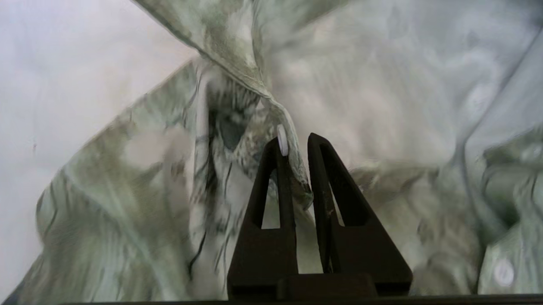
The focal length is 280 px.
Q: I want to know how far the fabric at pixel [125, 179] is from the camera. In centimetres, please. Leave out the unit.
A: 15.6
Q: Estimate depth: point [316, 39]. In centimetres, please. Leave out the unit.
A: 18.5
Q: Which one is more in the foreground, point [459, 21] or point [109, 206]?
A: point [109, 206]
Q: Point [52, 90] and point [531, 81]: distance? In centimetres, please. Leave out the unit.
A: 31.9
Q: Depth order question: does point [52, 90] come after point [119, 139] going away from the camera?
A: yes
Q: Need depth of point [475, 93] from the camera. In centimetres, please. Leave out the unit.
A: 18.4
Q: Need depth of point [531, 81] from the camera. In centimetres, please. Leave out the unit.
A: 17.7
